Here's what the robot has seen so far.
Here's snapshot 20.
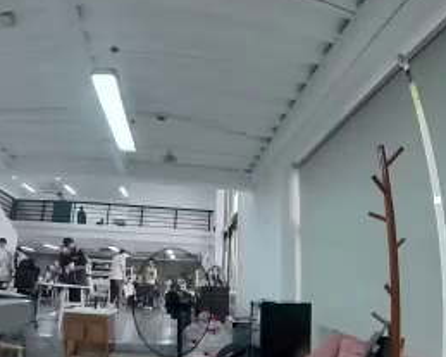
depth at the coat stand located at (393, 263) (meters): 0.79
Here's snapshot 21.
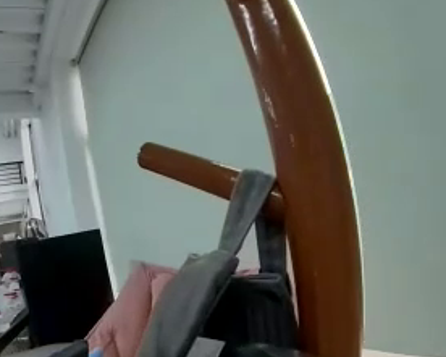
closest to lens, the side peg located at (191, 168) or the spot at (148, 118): side peg located at (191, 168)
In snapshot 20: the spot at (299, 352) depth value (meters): 1.62
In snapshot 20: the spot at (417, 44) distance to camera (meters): 1.35
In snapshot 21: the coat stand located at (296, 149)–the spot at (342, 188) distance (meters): 0.03
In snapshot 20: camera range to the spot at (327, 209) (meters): 2.35
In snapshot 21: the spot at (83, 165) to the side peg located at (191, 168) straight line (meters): 2.14
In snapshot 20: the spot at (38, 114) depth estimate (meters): 2.95
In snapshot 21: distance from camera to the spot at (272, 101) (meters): 0.13
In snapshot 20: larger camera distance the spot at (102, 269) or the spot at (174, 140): spot at (102, 269)
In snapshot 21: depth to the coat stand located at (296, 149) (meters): 0.12
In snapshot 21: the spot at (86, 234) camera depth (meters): 1.03
